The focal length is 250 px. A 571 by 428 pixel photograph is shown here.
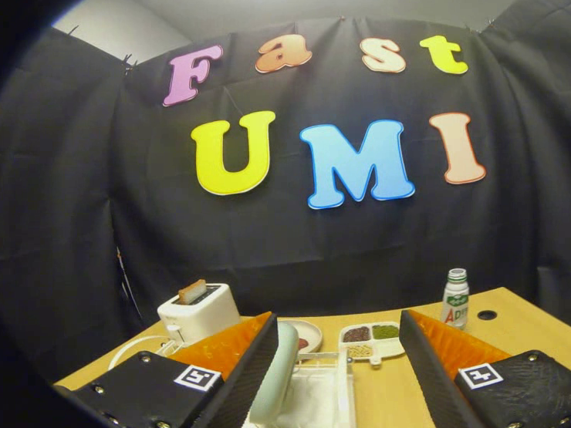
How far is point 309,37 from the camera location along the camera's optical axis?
84.1cm

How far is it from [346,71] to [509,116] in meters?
0.70

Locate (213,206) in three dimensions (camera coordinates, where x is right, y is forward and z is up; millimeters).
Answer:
(-258, 874, 31)

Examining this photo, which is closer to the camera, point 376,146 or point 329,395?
point 329,395

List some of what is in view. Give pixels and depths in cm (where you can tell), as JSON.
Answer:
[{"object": "small round dish", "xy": [308, 335], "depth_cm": 56.8}, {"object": "small bottle", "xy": [457, 298], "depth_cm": 37.1}, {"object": "table", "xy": [537, 341], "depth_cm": 24.1}, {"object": "white toaster", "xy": [198, 312], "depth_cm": 49.2}, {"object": "pale green plate", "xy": [277, 375]}, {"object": "white dish rack", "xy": [325, 412]}]

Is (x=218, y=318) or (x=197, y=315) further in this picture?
(x=218, y=318)

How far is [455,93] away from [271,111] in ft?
2.40

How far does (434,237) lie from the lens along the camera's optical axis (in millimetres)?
748

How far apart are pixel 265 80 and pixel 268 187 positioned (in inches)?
19.40

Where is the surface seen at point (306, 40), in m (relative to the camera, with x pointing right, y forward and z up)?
(0.033, 0.843, 0.853)

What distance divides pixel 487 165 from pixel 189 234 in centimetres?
113.7

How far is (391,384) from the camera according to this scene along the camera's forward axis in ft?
1.04

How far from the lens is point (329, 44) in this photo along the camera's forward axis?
824 mm

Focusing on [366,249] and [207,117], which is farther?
[207,117]

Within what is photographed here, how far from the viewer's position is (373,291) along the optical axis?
0.78 metres

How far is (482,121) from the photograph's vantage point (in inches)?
27.27

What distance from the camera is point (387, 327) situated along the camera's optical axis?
0.52 meters

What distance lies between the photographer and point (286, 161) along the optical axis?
33.01 inches
